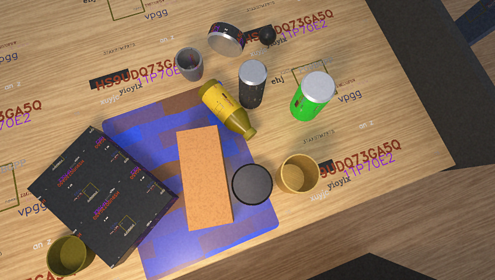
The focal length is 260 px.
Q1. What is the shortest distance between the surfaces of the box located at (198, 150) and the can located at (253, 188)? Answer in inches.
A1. 0.2 inches

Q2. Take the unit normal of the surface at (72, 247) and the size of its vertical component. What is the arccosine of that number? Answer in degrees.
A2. 0°

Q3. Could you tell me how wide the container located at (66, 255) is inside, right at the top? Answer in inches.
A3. 2.6 inches

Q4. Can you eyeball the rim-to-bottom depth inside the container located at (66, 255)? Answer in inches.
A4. 1.3 inches

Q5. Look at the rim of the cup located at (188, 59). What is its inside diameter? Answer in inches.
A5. 1.9 inches

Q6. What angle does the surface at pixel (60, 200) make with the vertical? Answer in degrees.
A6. 90°

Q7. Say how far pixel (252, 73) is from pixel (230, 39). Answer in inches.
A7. 5.1 inches

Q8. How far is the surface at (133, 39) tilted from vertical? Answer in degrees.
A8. 90°

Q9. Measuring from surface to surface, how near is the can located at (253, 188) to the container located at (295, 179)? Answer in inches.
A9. 0.3 inches

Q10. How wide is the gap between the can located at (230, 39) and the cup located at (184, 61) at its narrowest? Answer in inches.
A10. 1.5 inches

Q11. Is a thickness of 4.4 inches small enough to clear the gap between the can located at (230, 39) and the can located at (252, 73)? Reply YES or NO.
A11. NO

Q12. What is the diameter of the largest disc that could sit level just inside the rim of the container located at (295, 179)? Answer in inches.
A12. 2.6 inches

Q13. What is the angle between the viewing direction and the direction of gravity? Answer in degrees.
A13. 13°

